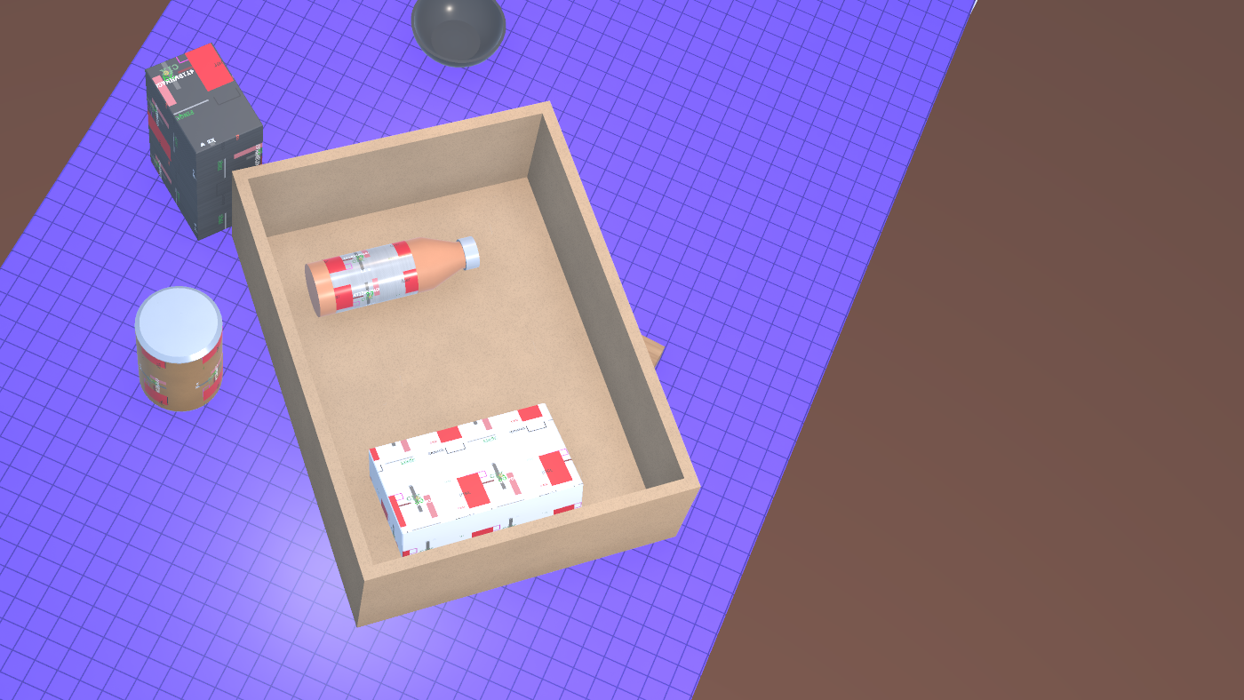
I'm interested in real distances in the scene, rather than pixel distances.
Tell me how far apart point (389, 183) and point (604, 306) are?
238 mm

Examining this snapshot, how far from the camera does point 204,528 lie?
1917mm

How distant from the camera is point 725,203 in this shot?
7.041 ft

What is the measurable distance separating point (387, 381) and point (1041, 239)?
1567 mm

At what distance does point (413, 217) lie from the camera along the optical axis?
6.827ft

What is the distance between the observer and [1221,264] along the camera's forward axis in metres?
3.338

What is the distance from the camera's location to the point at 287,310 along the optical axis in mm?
1888

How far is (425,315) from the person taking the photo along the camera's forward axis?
80.22 inches

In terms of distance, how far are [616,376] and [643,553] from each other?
164 millimetres

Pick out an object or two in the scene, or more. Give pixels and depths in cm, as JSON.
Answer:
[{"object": "bottle", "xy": [386, 273], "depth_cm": 199.6}, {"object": "can", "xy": [179, 348], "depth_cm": 186.7}]

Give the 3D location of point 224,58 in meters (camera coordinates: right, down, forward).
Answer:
(-0.386, -0.284, 2.127)

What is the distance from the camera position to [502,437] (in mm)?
1948

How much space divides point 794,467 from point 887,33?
3.101 feet

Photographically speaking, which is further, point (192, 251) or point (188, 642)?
point (192, 251)

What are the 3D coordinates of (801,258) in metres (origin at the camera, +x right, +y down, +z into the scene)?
(0.174, -0.090, 2.133)

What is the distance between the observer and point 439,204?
6.861ft
